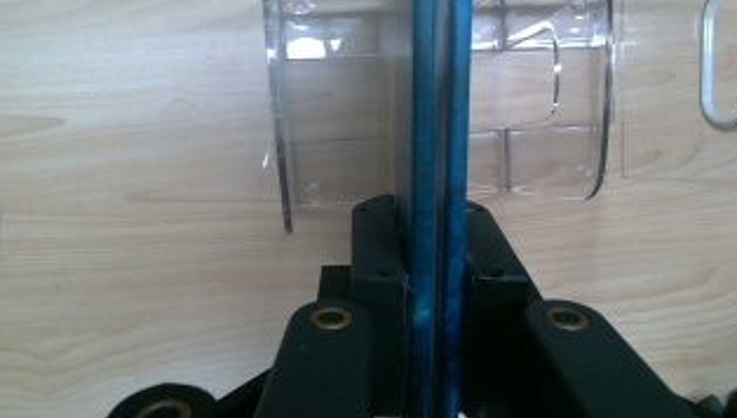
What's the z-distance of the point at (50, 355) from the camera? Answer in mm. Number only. 345
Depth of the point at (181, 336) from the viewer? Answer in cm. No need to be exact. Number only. 36
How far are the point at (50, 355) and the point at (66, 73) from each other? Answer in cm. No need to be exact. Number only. 19
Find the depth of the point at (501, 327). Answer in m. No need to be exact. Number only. 0.08
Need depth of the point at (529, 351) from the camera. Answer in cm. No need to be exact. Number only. 7
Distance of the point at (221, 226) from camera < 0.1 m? no
